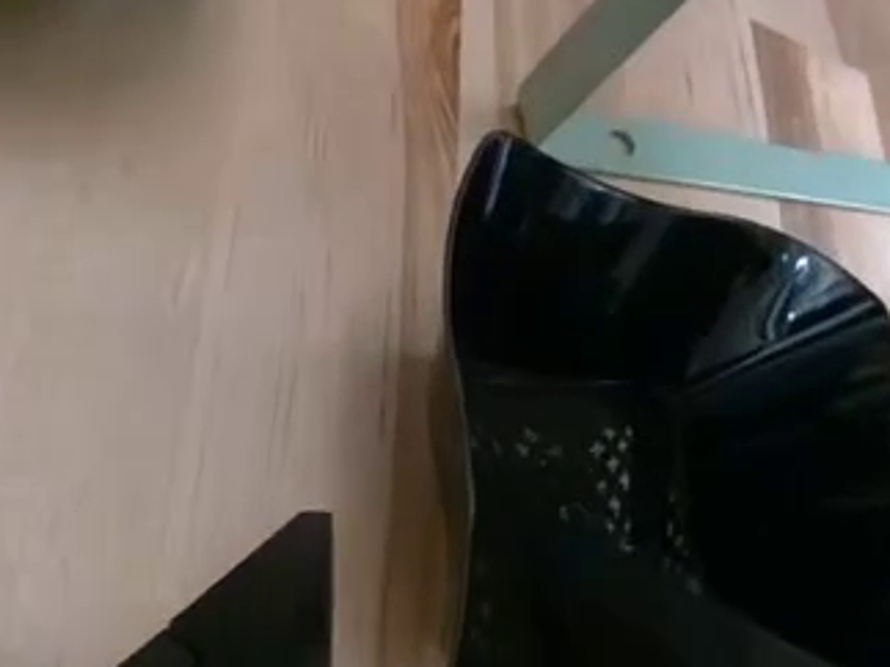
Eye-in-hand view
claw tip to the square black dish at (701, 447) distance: 0.053 meters.
